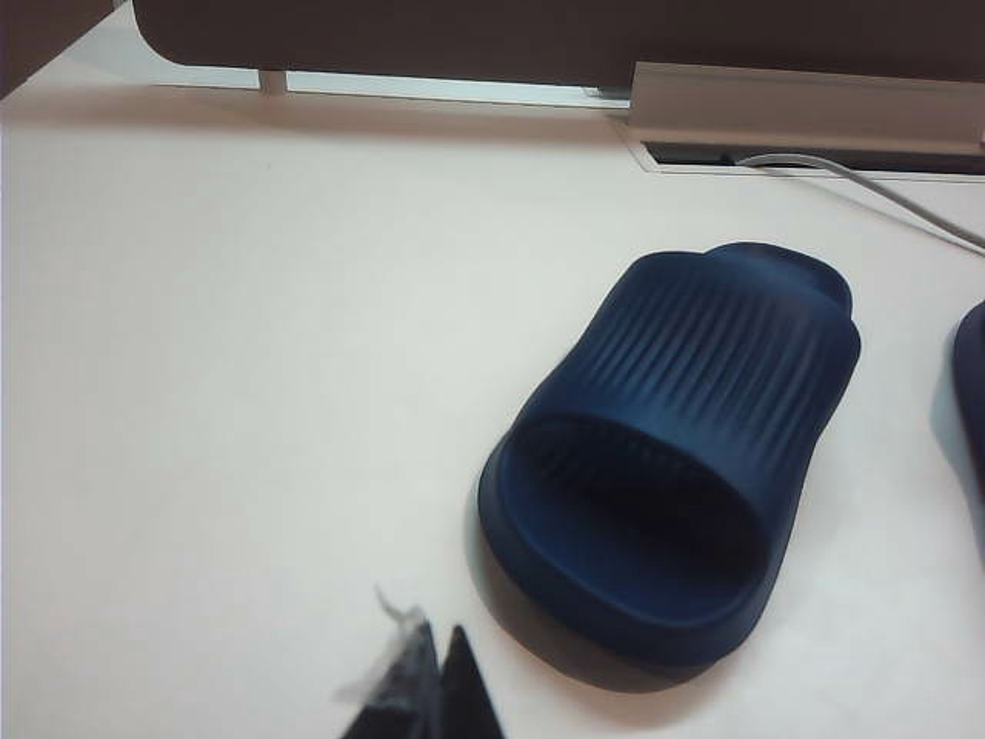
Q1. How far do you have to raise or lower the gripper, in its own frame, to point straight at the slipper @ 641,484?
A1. 7.7 cm down.

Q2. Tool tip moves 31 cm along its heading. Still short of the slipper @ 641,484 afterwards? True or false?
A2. False.

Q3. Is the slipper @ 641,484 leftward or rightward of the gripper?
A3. Right.

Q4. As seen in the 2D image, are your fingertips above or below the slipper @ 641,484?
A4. Below.

